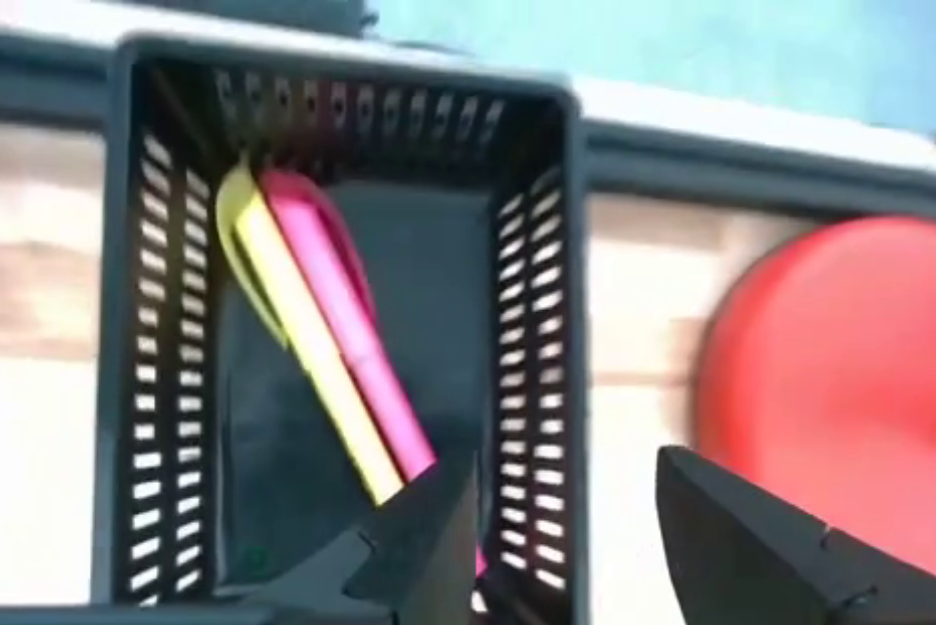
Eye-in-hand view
**Rotating the image by a half turn, which half holds the yellow marker near x=300, y=330, left or right?**
right

**Nudging the pink marker near x=358, y=330 sideways with fingers on its right side in the camera's view: toward the gripper or away from the gripper?**
away from the gripper

